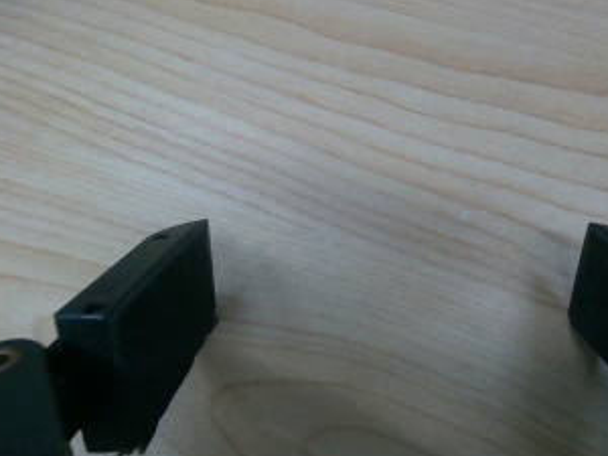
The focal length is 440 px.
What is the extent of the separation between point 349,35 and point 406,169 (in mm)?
55

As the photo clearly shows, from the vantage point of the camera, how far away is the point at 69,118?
0.447ft

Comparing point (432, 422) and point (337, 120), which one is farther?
point (337, 120)

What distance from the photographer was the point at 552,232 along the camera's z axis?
105 mm

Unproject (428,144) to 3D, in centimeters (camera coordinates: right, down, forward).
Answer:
(3.5, -2.3, 12.0)

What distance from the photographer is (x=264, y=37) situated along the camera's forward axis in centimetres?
14.6

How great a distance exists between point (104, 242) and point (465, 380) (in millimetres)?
93

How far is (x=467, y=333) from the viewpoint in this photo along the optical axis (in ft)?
0.31

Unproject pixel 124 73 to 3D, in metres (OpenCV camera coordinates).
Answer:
(-0.056, -0.048, 0.143)

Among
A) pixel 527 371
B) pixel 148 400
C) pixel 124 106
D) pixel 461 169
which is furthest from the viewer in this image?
pixel 124 106

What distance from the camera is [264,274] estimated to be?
10.7 centimetres

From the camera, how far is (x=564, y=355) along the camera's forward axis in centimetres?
9.1

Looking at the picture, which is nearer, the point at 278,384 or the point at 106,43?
the point at 278,384

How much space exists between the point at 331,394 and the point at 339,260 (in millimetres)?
31

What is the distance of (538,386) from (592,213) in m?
0.05

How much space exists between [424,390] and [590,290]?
0.04 m

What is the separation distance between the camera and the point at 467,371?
0.09 m

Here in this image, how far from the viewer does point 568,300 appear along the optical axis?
0.317 ft

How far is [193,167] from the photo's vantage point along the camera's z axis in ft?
0.41

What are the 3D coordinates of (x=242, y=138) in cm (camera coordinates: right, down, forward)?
(-1.7, -2.5, 12.7)

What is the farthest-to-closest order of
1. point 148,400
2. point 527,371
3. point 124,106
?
point 124,106 → point 527,371 → point 148,400

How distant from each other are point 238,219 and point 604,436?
9.5 centimetres
